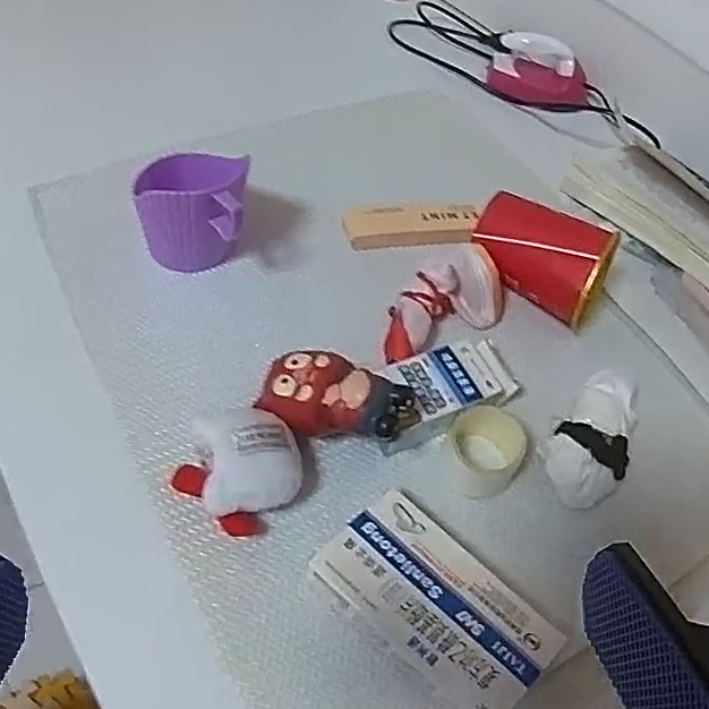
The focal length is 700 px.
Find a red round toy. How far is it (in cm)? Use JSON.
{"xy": [318, 391], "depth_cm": 31.9}
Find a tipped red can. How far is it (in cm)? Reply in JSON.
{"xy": [545, 255], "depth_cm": 37.5}
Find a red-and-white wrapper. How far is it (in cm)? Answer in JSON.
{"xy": [437, 306], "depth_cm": 38.9}
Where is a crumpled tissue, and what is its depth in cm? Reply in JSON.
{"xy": [590, 436], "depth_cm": 31.6}
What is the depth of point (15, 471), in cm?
32.7
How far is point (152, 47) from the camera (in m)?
0.574
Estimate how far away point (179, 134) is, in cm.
49.5
